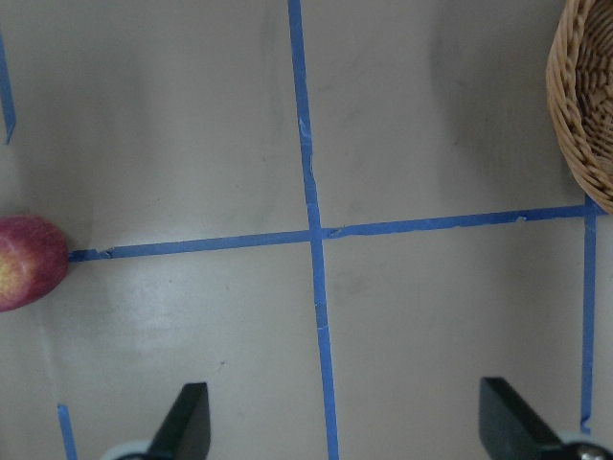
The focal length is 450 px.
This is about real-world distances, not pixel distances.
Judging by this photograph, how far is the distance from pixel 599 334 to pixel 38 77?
1.746 ft

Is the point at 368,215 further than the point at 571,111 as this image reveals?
Yes

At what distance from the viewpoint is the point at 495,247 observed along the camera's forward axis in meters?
0.387

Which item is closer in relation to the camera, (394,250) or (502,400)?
(502,400)

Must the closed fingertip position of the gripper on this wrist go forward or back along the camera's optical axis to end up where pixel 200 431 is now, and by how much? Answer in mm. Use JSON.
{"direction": "back", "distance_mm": 25}

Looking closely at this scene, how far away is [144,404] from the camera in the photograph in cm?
41.1

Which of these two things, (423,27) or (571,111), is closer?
(571,111)

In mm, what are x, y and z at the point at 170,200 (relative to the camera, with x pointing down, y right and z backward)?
(-25, -118, -379)

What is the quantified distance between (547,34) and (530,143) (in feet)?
0.283

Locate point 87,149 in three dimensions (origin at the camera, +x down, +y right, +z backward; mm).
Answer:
(-68, -184, -371)

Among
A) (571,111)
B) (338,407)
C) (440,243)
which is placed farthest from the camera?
(338,407)

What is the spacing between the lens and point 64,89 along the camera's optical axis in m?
0.363

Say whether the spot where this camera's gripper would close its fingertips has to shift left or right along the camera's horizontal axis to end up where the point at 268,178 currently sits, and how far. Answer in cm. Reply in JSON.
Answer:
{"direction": "left", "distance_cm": 4.5}

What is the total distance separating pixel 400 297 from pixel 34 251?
0.985 feet

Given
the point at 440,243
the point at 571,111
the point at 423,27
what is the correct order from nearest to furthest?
the point at 571,111, the point at 423,27, the point at 440,243

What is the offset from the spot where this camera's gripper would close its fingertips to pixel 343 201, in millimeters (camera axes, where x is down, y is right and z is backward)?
(-82, 18, -219)

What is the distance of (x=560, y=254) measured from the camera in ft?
1.275

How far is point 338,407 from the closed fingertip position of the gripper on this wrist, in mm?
274

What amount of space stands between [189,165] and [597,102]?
0.333 m

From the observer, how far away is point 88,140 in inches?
14.58

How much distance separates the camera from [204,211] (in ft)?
1.248

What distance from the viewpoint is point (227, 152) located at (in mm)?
372

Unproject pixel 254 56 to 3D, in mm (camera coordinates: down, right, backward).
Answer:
(-140, -44, -359)

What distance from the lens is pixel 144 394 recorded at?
409mm

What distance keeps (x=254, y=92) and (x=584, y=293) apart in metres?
0.337

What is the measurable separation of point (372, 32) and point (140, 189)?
23.0cm

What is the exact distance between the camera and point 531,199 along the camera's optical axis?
1.247 feet
